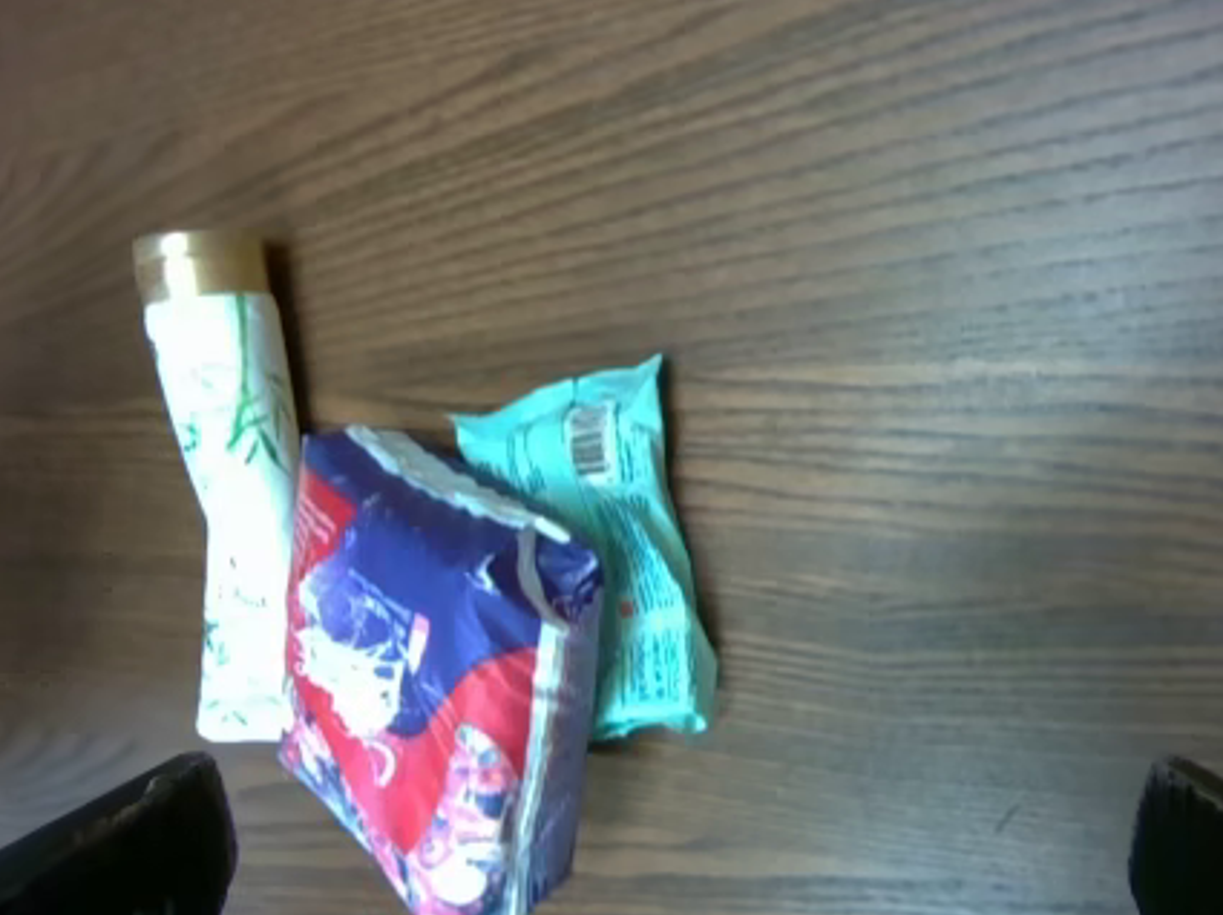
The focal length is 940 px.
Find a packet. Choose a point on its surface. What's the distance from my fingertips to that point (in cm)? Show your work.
Where the fingertips would meet: pixel (674, 807), depth ≈ 9.5 cm
Packet: pixel (565, 444), depth ≈ 31.0 cm
Ahead = object depth - fingertip depth = 31.0 - 9.5 = 21.5 cm
Right of the fingertips ≈ -3.7 cm
Down from the fingertips ≈ -4.1 cm
Straight-line distance = √(ahead² + right² + down²) = √(21.5² + (-3.7)² + (-4.1)²) = 22.2 cm
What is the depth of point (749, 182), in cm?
30.7
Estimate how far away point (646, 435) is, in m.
0.30
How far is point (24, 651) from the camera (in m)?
0.48
